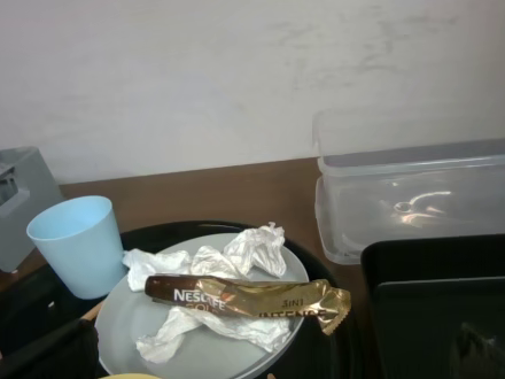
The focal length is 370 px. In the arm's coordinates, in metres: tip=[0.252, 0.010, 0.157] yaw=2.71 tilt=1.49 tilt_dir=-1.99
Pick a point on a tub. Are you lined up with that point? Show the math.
Tub: at (482, 180)
Going straight down, the gripper lands: below the image
Error right in the image ≈ 0.176 m
Error up in the image ≈ 0.234 m
Image right, in the arm's axes = (cos(yaw), sin(yaw)) = (cos(2.71), sin(2.71)) = (-0.908, 0.418)
Image up, in the arm's axes = (-sin(yaw), cos(yaw)) = (-0.418, -0.908)
Move = error right × image right + error up × image up = 0.176 × (-0.908, 0.418) + 0.234 × (-0.418, -0.908) = (-0.258, -0.139) m
Target = tip + move = (0.252, 0.010) + (-0.258, -0.139) = (-0.006, -0.129) m
Distance to move = √((-0.258)² + (-0.139)²) = 0.293 m
Lined up (within 0.02 m)? 0.293 ≥ 0.02, so no
